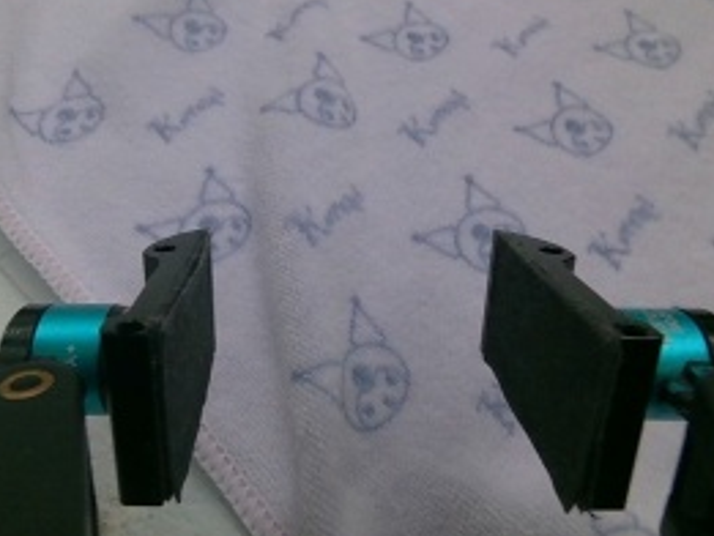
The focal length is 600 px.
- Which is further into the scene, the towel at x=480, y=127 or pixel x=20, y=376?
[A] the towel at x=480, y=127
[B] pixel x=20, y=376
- A
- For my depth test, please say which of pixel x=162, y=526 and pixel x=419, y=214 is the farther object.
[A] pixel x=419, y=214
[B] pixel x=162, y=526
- A
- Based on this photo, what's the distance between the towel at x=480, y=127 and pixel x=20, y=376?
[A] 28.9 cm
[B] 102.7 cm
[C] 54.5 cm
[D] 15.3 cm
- D
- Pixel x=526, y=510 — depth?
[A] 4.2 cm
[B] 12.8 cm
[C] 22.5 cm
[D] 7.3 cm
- B
